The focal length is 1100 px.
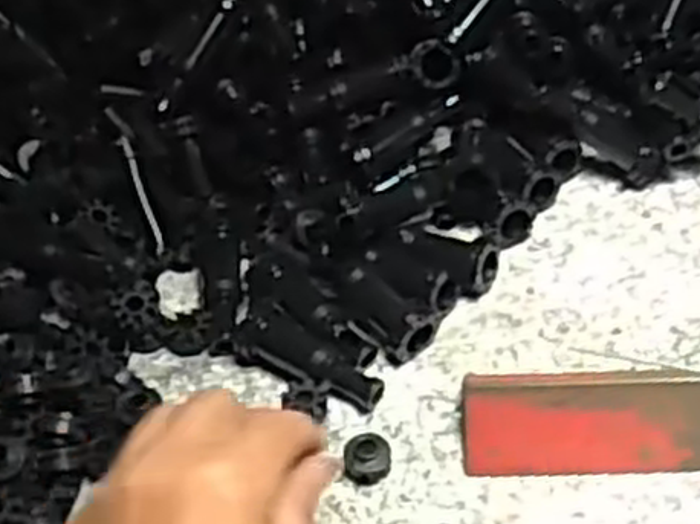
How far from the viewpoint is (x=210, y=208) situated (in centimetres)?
52.8

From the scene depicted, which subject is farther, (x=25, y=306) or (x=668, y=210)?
(x=668, y=210)

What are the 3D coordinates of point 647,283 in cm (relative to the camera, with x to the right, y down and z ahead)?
(13.5, 1.0, 49.2)

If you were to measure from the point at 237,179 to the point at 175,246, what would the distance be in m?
0.044

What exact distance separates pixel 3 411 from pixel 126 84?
0.180 metres

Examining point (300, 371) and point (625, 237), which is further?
point (625, 237)

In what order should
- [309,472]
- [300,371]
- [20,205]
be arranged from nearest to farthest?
[309,472], [300,371], [20,205]

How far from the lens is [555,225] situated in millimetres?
525

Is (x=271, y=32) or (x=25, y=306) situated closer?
(x=25, y=306)

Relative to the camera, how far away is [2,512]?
0.428 metres

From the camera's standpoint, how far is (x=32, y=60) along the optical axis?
1.885ft

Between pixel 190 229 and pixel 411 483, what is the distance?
17.0 cm

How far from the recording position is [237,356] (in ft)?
1.575

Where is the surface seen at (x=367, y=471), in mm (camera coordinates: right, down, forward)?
(7, 82, 431)

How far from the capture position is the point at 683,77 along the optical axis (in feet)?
1.724

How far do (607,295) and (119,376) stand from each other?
0.214m

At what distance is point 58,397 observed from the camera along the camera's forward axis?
0.457m

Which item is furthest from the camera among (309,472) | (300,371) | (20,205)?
(20,205)

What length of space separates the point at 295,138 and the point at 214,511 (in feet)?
0.854

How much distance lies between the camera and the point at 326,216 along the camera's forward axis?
20.11 inches

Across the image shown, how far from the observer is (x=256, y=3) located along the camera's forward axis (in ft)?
1.790

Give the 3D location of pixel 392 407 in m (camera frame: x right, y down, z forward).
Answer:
(0.018, 0.060, 0.459)
